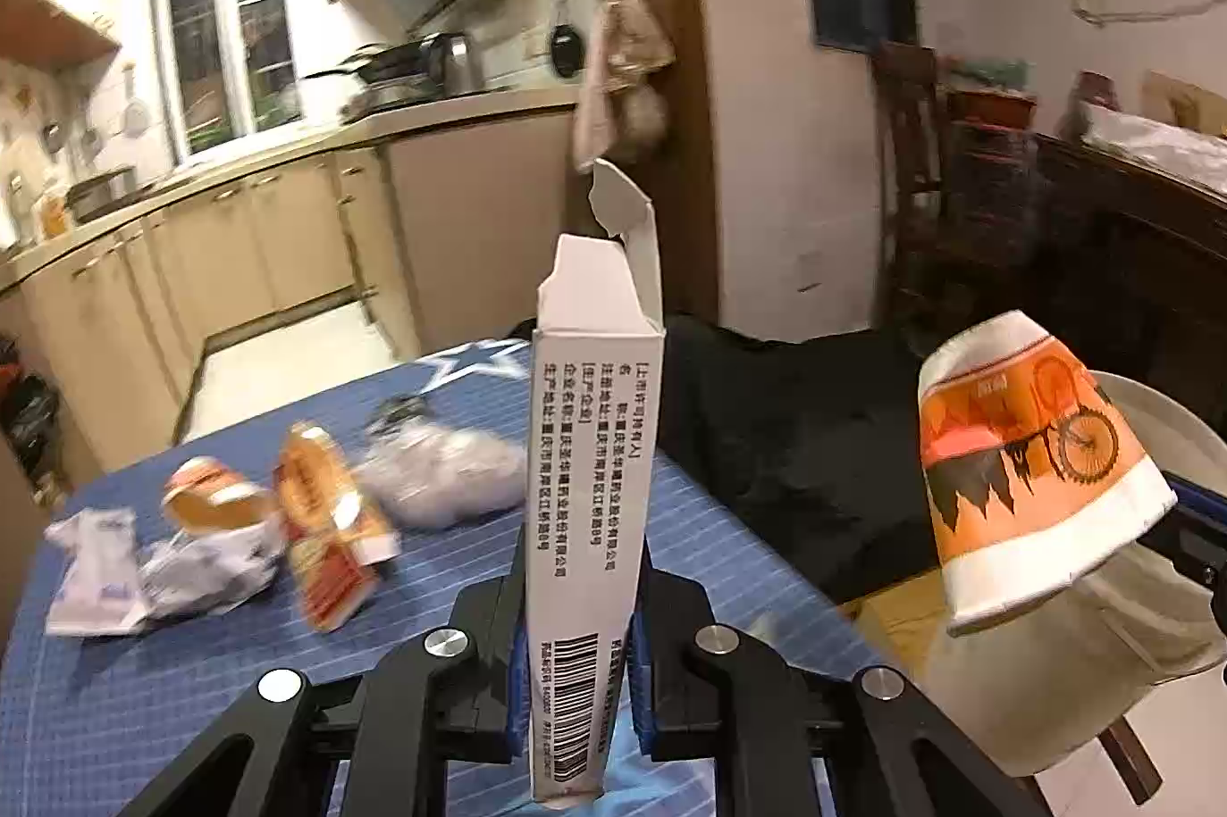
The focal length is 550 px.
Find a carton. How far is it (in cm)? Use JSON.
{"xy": [592, 498], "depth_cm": 7.6}
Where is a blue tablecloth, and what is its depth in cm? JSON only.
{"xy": [160, 684], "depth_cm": 22.9}
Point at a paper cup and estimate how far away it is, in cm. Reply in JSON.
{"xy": [1027, 471], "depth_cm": 11.7}
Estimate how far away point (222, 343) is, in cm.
220.0
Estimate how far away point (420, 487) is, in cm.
32.9
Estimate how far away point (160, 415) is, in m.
1.325
